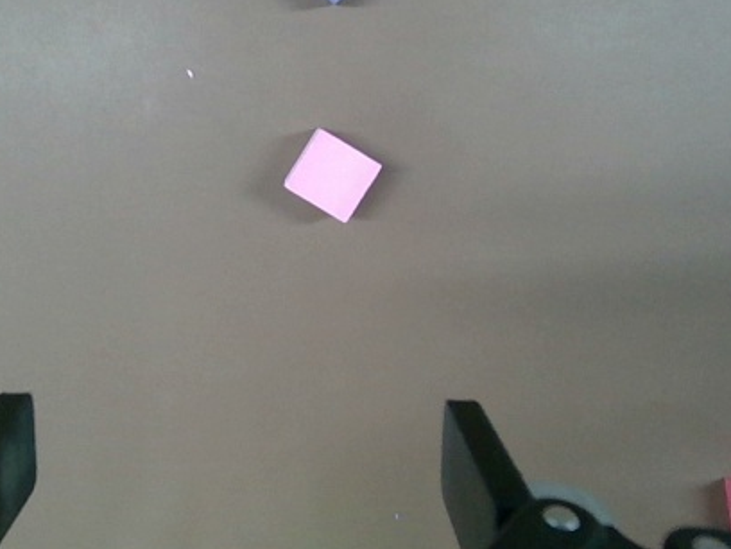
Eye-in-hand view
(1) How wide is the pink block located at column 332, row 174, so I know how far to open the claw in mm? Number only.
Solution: 63
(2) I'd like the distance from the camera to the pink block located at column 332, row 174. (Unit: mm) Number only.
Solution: 599
